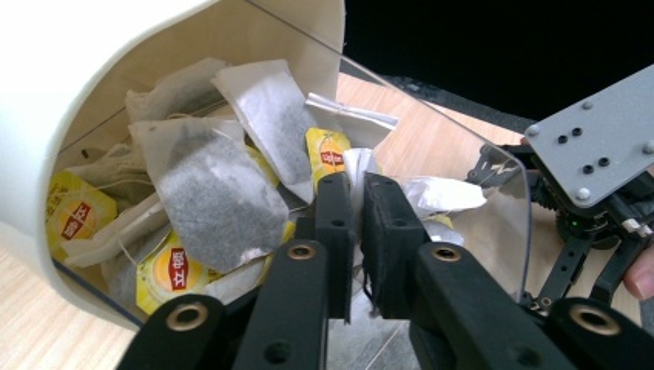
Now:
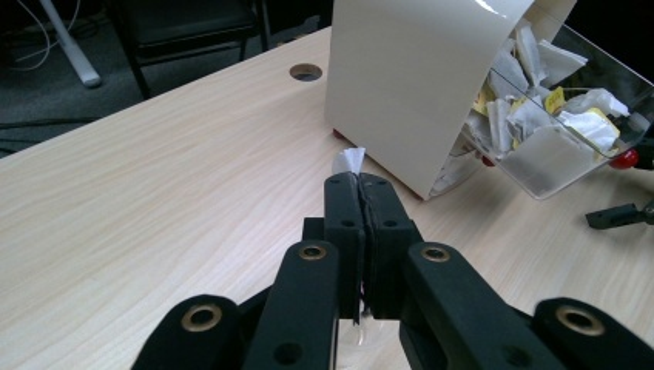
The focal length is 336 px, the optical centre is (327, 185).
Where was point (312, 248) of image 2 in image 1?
on the gripper
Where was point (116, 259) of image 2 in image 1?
out of view
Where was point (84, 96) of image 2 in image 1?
out of view
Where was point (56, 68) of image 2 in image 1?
out of view
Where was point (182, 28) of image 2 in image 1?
out of view
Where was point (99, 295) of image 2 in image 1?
out of view
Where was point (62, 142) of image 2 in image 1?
out of view
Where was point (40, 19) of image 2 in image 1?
out of view
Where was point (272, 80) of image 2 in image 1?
out of view
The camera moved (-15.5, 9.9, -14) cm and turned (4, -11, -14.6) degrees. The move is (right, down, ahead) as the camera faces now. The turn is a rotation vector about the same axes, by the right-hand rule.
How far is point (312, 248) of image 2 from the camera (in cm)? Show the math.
In image 1: it moves with the camera, so can't triangulate
Depth by eye ~ 7.6 cm
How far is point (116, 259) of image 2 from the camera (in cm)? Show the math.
In image 1: out of view, so can't triangulate
Depth by eye ~ 29.4 cm
